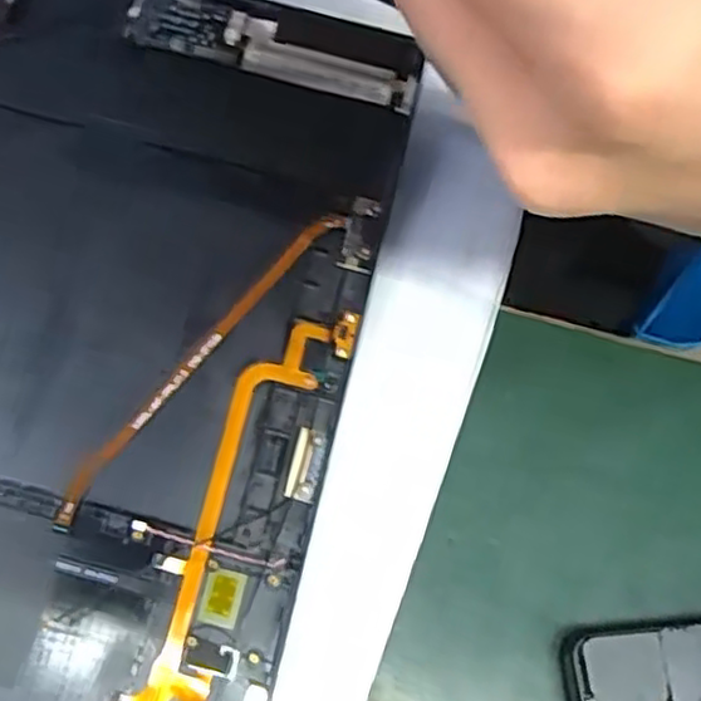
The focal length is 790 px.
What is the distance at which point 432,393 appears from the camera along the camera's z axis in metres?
0.233

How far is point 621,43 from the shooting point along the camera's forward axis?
0.137 m

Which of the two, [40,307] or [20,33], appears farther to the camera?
[20,33]

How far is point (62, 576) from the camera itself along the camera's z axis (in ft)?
0.652

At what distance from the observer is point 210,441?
21.8 centimetres

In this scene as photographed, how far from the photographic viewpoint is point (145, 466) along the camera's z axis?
0.213 meters

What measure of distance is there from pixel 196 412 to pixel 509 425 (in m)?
0.090

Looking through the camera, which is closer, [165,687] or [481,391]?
[165,687]

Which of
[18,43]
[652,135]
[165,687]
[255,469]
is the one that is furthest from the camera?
[18,43]

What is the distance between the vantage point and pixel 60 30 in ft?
0.835

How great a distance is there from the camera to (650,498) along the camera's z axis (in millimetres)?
231

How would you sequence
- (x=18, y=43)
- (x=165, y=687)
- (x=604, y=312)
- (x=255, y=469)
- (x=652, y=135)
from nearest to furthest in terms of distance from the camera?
(x=652, y=135) → (x=165, y=687) → (x=255, y=469) → (x=18, y=43) → (x=604, y=312)

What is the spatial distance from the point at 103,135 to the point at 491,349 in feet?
0.452

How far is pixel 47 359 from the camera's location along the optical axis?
21.8 cm

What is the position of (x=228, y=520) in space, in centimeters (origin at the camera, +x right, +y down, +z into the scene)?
(-3.4, 4.7, 21.1)

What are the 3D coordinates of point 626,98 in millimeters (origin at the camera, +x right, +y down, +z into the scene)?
(44, -40, 139)

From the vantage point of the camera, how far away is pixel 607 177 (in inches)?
6.22

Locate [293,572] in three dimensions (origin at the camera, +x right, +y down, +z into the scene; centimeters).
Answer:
(-1.5, 6.0, 20.7)

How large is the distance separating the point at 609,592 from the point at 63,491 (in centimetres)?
15.3

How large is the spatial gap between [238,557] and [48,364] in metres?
0.077

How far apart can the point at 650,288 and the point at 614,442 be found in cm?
21.9

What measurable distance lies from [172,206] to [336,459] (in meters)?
0.095
